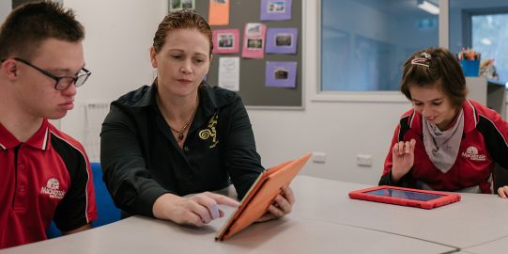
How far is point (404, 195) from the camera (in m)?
1.433
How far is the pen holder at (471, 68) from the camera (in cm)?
268.8
